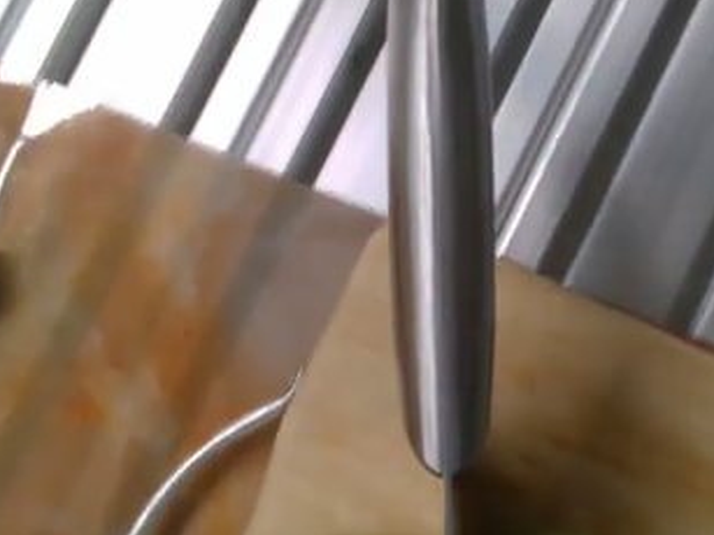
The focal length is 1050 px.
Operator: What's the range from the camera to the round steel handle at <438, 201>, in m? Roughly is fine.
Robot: 0.16 m
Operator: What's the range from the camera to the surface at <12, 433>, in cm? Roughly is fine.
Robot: 32 cm
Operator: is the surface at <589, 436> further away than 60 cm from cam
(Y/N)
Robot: N
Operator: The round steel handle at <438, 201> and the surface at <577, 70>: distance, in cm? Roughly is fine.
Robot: 17 cm
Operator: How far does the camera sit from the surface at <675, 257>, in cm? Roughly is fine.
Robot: 30 cm
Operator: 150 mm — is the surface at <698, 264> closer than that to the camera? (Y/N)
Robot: N
